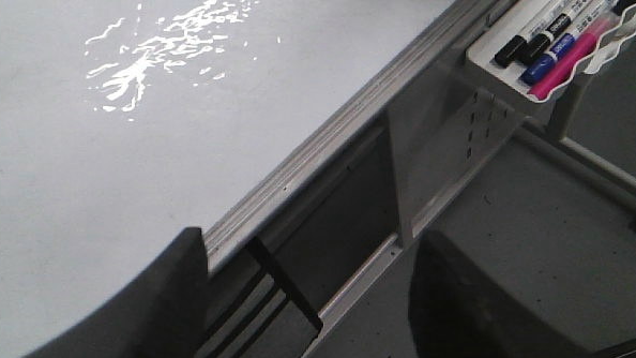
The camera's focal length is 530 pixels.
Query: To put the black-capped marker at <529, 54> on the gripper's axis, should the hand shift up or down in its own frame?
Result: down
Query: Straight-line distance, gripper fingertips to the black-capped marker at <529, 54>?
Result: 44.3 centimetres
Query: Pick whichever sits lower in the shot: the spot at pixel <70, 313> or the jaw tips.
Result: the spot at pixel <70, 313>
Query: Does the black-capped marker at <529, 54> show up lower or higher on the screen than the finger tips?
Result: higher
